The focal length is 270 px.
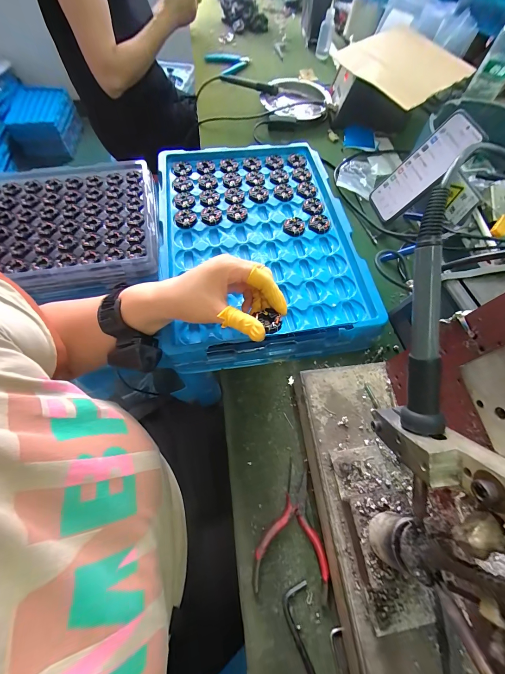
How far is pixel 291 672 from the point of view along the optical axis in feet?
0.779

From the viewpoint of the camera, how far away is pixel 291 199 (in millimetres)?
444

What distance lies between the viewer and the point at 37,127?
1893mm

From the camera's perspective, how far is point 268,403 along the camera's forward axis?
1.122ft

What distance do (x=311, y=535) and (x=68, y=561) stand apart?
0.690 feet

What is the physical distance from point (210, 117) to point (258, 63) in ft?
1.076

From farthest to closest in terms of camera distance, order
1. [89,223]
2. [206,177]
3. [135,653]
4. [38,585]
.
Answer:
[89,223] > [206,177] > [135,653] > [38,585]

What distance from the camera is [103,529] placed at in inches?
8.35

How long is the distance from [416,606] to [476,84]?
0.940m

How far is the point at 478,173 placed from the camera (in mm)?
522

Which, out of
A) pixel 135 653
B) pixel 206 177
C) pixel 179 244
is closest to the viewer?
pixel 135 653

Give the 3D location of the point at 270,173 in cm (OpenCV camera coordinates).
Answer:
(3.0, -27.7, 46.4)

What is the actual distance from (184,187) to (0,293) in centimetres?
30.0

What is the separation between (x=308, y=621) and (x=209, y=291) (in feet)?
1.051

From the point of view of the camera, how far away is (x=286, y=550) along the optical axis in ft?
0.909

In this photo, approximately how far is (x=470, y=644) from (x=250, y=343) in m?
0.268

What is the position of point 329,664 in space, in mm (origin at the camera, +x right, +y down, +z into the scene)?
(68, 288, 242)

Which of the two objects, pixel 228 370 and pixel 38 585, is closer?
pixel 38 585

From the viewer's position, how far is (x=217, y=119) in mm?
606

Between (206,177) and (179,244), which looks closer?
(179,244)

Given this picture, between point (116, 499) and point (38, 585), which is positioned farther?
point (116, 499)

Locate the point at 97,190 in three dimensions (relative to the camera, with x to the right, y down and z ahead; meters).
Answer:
(-0.313, -0.298, 0.556)

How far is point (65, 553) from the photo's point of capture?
17.8 cm
